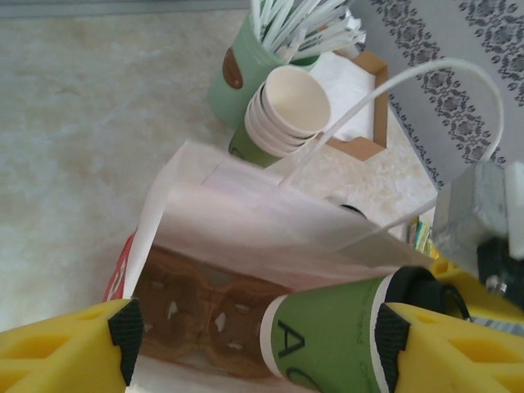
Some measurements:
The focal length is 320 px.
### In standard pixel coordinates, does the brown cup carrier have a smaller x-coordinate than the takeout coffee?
Yes.

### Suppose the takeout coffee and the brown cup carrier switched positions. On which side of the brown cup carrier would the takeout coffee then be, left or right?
Left.

